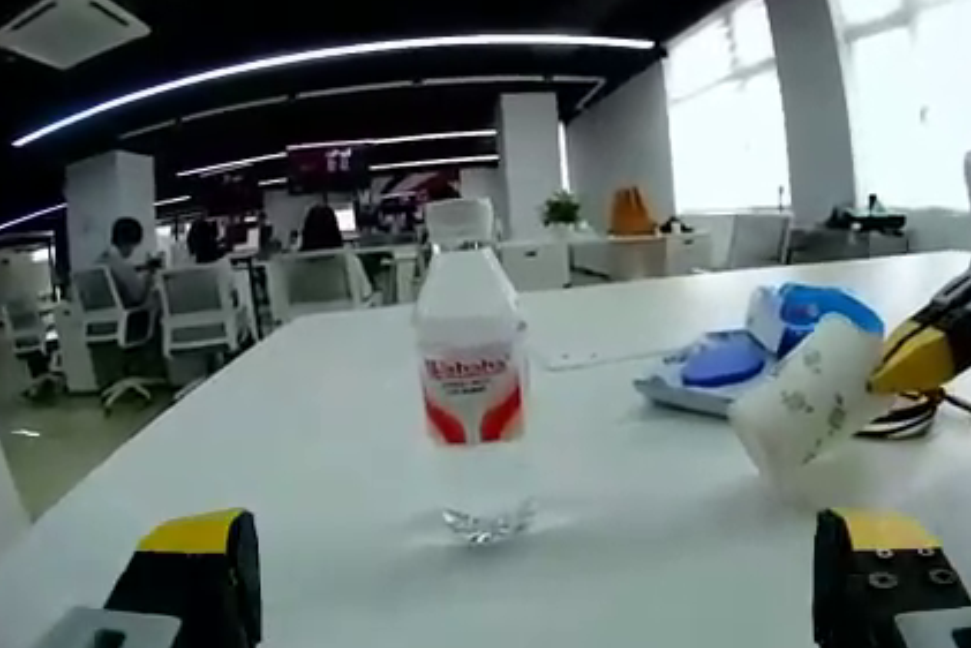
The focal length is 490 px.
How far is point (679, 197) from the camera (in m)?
4.80
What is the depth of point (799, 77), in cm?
278.8
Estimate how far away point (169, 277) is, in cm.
237.0
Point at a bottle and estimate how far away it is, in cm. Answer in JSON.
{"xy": [467, 317], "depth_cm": 21.7}
